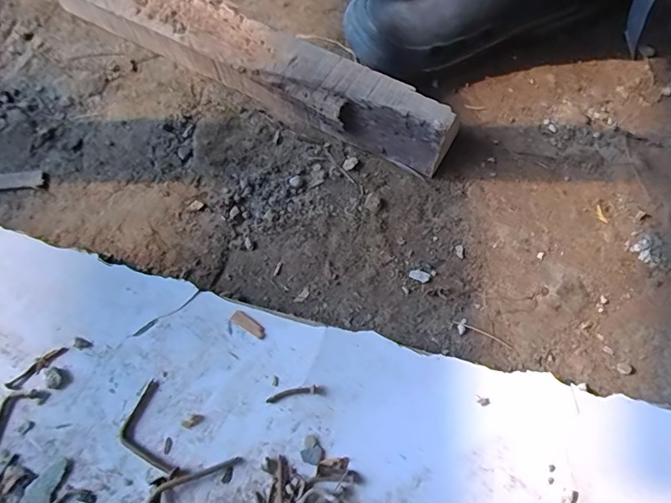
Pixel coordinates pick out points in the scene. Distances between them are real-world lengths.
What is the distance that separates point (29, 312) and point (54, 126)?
19.5 cm

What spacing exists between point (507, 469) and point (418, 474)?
0.053m

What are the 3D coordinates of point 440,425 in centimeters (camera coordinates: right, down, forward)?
(6.5, 10.8, 29.1)

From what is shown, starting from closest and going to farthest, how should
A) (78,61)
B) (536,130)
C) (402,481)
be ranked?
(402,481)
(536,130)
(78,61)

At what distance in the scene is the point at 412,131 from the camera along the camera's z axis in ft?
1.243

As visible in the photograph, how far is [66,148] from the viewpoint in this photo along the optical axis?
0.431 meters

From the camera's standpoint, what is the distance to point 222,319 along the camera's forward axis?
0.325 metres

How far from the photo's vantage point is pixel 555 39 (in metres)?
0.456

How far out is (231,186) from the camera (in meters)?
0.400

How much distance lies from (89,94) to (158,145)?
3.64 inches

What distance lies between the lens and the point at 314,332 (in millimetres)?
315

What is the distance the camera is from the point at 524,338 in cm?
32.3

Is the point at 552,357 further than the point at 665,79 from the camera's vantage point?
No

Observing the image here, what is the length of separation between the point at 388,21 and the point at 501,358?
11.40 inches

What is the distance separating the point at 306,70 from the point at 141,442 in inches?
11.82

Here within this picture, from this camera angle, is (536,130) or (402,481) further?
(536,130)

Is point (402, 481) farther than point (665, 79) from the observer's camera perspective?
No

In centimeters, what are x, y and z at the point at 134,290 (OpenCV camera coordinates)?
(-13.2, 2.6, 33.0)

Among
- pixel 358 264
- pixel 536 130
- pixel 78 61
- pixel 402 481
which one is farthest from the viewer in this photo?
pixel 78 61

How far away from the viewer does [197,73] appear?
1.477 ft

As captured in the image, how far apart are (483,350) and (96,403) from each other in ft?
0.819

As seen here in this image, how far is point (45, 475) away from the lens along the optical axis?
29.0 cm

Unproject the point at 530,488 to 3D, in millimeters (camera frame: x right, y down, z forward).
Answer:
(114, 139, 271)
